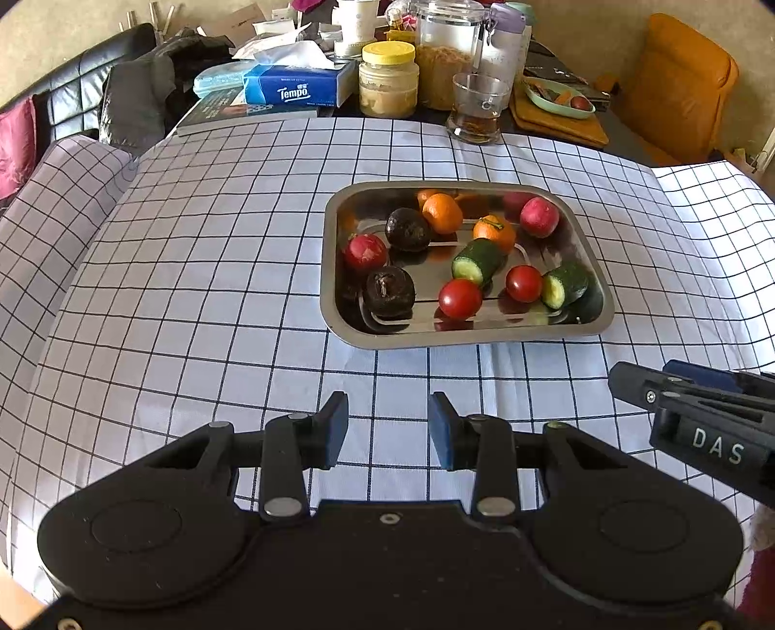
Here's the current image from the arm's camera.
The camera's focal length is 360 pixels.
Which of these is tinier in real life, the yellow-lidded jar or the steel tray at (359, 209)? Answer: The yellow-lidded jar
In this gripper camera view, is the red tomato at (458, 296) narrow enough to fit between fingers that open to 70mm? True or false? Answer: True
Horizontally, relative to the tissue box at (267, 84), is the red tomato at (458, 296) left or right in the picture? Answer: Right
which direction does the book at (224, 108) need to be dragged to reach the yellow-lidded jar, right or left? Answer: Right
